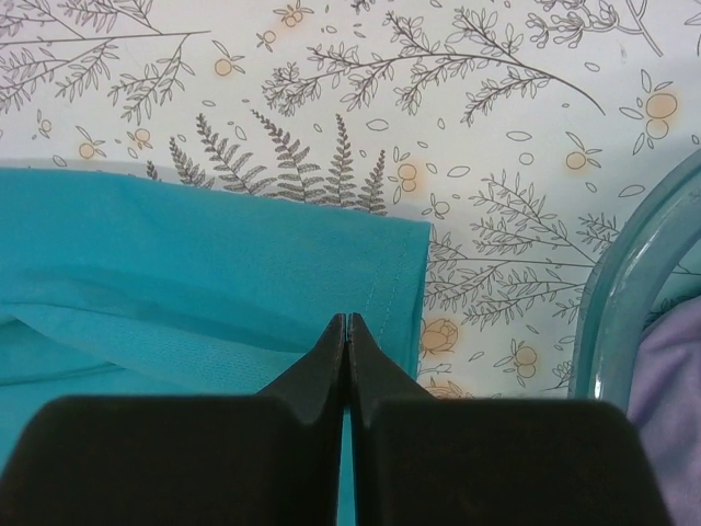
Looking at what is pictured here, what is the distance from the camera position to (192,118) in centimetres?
22.0

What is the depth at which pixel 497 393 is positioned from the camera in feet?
0.720

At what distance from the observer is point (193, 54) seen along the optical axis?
8.45 inches

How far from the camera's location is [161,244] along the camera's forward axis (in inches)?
8.25

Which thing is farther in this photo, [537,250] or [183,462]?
[537,250]

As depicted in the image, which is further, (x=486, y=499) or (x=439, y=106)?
(x=439, y=106)

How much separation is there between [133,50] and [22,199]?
3.74 inches

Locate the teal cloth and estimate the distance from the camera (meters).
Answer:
(219,274), 0.205 meters

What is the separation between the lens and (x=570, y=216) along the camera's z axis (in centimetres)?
20.3

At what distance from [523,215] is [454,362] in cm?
8.1

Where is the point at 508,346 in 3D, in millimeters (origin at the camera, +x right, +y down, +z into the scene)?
(79, 40, 215)

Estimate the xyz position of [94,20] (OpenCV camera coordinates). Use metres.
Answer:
(-0.132, -0.127, 0.219)

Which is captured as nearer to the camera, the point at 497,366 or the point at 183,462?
the point at 183,462

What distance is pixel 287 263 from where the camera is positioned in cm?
20.3

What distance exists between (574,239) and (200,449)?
8.32 inches

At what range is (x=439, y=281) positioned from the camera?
0.215m

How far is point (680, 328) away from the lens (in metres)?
0.189

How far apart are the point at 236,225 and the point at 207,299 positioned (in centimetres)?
3.8
